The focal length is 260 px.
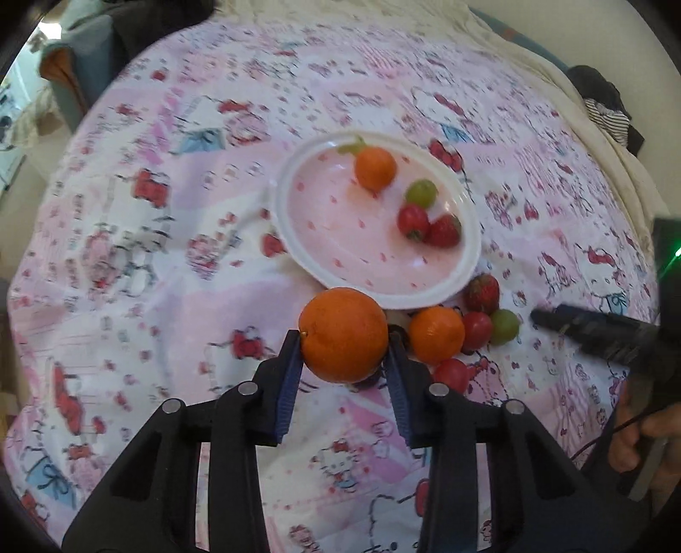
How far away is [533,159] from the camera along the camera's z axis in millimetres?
318

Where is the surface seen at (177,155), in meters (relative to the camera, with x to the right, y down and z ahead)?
(-0.163, -0.116, 0.203)

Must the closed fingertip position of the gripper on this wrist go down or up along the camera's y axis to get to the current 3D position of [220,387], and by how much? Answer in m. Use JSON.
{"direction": "down", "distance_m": 0.041}

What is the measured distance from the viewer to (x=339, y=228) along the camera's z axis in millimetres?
233

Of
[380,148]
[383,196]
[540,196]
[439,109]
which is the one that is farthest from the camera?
[439,109]

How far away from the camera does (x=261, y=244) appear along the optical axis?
204mm

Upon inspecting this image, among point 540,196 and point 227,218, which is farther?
point 540,196

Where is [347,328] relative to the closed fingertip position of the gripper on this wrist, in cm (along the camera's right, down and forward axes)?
(0.2, -1.3, -2.9)

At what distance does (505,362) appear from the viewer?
19.3cm

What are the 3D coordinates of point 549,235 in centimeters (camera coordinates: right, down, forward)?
(27.9, -5.1, 26.9)

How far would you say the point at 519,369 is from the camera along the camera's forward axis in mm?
190

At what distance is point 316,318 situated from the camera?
0.106m

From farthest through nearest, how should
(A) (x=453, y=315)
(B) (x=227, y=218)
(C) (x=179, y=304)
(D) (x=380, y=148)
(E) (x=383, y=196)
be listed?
(E) (x=383, y=196) > (D) (x=380, y=148) > (B) (x=227, y=218) > (A) (x=453, y=315) > (C) (x=179, y=304)

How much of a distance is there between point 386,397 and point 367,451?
0.043 meters

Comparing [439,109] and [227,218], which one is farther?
[439,109]

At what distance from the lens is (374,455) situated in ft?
0.447

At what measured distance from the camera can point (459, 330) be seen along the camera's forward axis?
0.577 feet

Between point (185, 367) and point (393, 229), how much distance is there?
0.210 metres

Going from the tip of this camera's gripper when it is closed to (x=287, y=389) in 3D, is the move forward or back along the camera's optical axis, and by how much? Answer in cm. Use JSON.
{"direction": "back", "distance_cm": 4.6}

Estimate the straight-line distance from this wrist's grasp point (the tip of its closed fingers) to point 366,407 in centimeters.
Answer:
7.1

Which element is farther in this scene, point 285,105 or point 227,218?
point 285,105

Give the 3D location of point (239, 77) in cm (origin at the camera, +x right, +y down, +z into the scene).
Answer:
(-15.2, -29.1, 28.7)

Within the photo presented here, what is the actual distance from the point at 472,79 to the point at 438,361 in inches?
24.28

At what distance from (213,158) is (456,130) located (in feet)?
1.038

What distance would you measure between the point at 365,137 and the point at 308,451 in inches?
11.67

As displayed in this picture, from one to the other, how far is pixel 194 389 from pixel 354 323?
0.410 ft

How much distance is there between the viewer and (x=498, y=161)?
0.983 ft
